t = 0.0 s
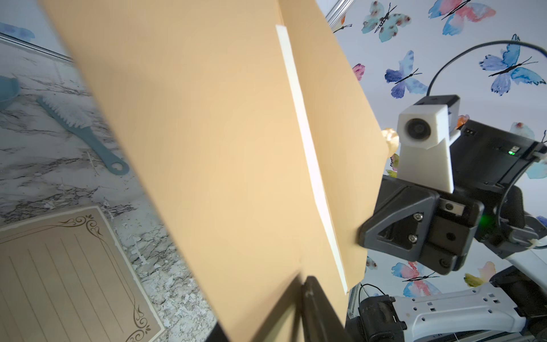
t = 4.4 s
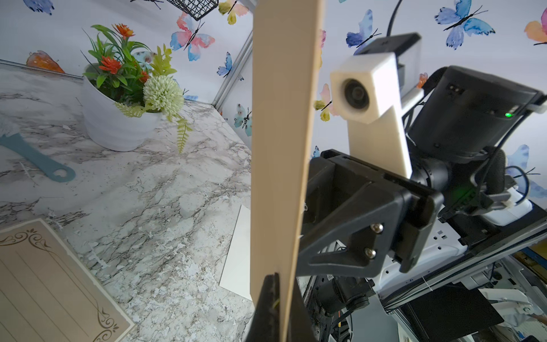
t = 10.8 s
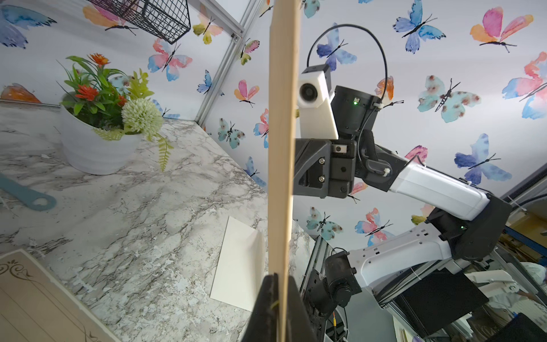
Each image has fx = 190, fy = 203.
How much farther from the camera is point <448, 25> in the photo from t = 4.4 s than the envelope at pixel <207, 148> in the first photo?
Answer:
49.1 centimetres
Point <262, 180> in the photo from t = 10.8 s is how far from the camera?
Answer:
88.1 centimetres
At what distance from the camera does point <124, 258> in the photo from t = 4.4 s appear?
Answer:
29.4 centimetres
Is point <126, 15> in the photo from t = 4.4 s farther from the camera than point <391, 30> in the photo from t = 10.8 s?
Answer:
no
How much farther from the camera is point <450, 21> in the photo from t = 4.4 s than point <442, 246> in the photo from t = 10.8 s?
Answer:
17.2 centimetres
